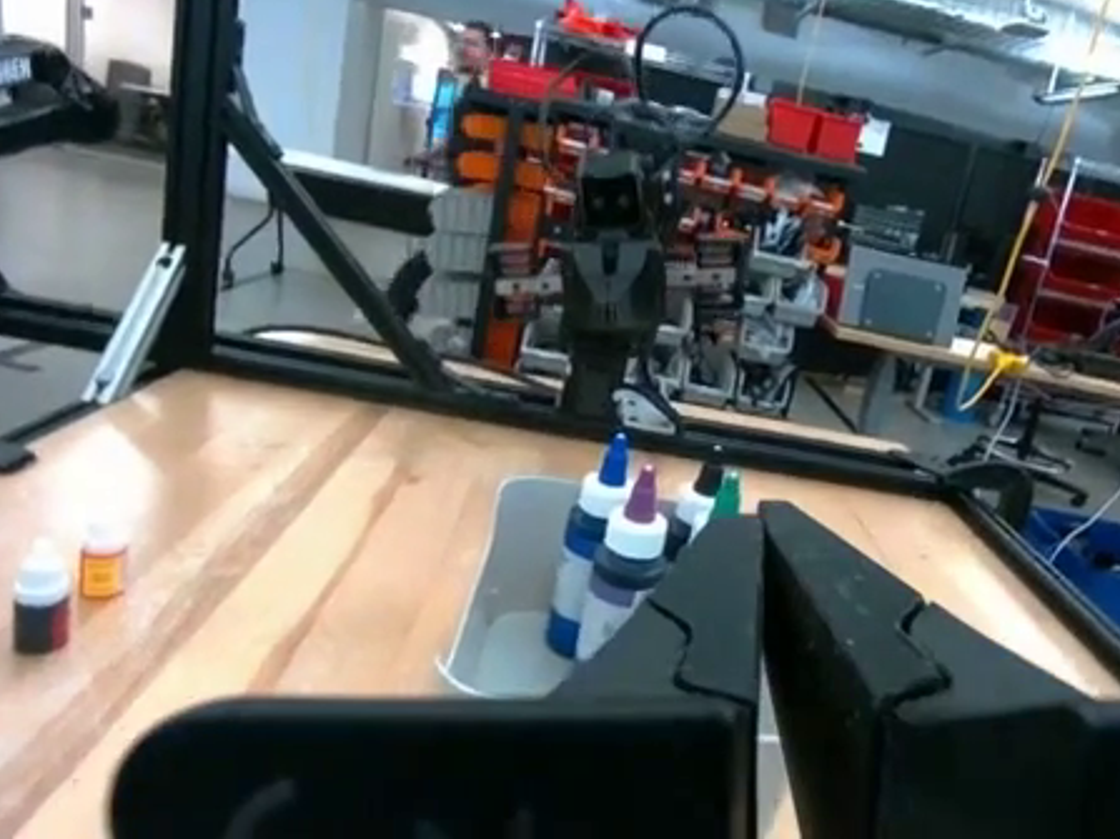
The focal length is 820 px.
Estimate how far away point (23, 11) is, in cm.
385.8
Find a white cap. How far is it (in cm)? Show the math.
Pixel: (41, 574)
Edges: (42, 539), (42, 604)
Span in pixels = 604 - 539 = 65 px
Real span ~ 2.7 cm
Depth = focal length * real span / span in pixels = 820 * 2.7 / 65 = 34.1 cm
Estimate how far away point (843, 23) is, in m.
4.56
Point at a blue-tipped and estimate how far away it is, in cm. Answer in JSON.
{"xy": [615, 462], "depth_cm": 40.2}
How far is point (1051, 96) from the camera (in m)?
4.63
